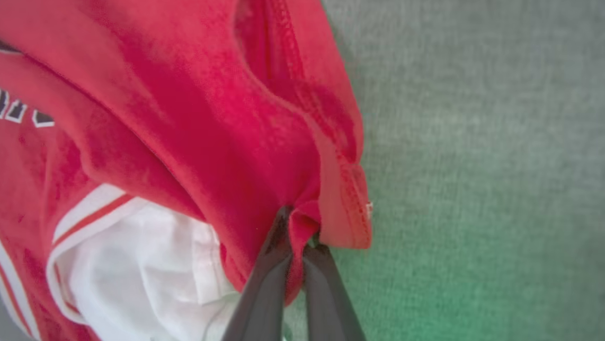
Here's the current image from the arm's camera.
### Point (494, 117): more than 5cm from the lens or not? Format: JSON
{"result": true}

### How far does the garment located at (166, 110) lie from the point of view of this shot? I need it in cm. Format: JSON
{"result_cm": 9.7}

